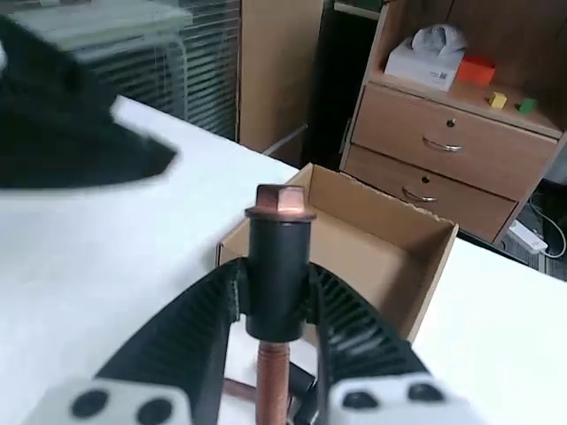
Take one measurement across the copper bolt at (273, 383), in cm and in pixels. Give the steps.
Physical size ≈ 1.1 cm
Edges: (257, 383), (288, 383)
Size in the image = 288 − 257 = 31 px
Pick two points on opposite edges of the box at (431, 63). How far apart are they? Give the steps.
Physical size ≈ 18.9 cm
Edges: (392, 52), (456, 71)
Size in the image = √((456 − 392)² + (71 − 52)²) = 67 px
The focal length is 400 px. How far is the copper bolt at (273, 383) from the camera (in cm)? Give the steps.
Distance = focal length × physical size ÷ size in the image = 400 × 1.1 ÷ 31 = 14.2 cm
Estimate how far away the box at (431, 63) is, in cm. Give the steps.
Distance = focal length × physical size ÷ size in the image = 400 × 18.9 ÷ 67 = 112.8 cm
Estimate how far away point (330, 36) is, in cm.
162.1
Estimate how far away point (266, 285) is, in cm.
12.6
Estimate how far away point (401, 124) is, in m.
1.182
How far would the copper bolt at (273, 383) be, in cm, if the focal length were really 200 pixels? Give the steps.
Distance = focal length × physical size ÷ size in the image = 200 × 1.1 ÷ 31 = 7.1 cm
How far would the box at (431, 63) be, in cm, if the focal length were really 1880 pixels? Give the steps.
Distance = focal length × physical size ÷ size in the image = 1880 × 18.9 ÷ 67 = 530.3 cm
